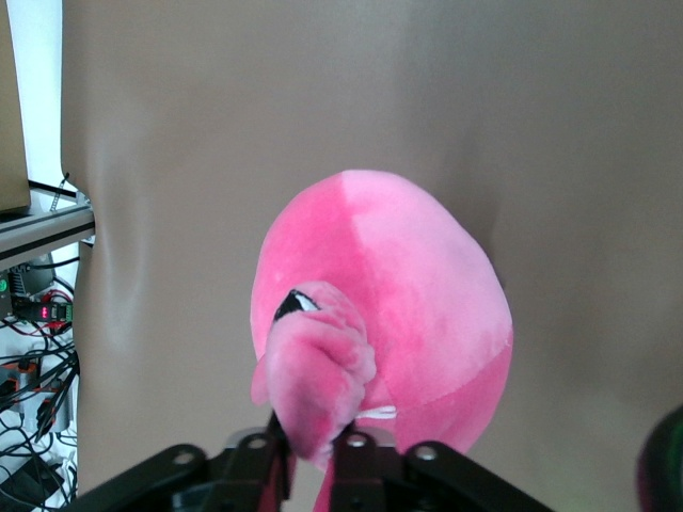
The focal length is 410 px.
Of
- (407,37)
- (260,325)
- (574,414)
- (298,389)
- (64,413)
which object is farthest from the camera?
(64,413)

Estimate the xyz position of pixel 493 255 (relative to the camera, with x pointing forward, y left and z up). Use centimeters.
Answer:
(54.9, -19.9, 0.3)

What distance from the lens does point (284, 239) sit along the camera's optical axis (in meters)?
0.186

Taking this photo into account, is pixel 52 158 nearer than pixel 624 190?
No

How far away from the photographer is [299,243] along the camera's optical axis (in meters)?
0.179

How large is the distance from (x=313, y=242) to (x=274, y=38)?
426mm

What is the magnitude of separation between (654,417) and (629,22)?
1.725ft

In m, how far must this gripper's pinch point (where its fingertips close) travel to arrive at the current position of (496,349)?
0.079

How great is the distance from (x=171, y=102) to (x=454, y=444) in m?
0.546

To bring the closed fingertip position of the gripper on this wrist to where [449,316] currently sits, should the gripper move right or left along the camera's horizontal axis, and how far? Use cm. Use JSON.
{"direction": "right", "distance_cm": 5.3}

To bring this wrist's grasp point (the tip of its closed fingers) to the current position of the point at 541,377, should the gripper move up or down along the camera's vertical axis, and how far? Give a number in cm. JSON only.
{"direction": "down", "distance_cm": 11.4}

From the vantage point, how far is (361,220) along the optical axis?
0.177 meters

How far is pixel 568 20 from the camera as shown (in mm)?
456

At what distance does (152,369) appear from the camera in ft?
2.240

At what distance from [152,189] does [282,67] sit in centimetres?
25.2

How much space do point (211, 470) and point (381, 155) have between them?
46.6 centimetres

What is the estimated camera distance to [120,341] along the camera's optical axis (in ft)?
2.215

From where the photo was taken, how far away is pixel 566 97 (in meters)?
0.480

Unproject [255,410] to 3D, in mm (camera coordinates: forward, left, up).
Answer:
(679, 146, -252)

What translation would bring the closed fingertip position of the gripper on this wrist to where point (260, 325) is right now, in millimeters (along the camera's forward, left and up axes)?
(22, 27, 29)

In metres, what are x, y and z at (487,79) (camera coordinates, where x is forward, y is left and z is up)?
(0.486, -0.169, 0.211)

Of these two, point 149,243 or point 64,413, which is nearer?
point 149,243

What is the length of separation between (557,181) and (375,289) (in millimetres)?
447

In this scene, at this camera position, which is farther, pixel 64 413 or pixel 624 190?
pixel 64 413

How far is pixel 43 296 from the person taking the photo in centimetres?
66.1

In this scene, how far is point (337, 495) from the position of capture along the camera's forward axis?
8.8 cm

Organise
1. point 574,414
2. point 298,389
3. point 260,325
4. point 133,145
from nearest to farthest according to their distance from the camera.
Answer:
point 298,389, point 260,325, point 133,145, point 574,414
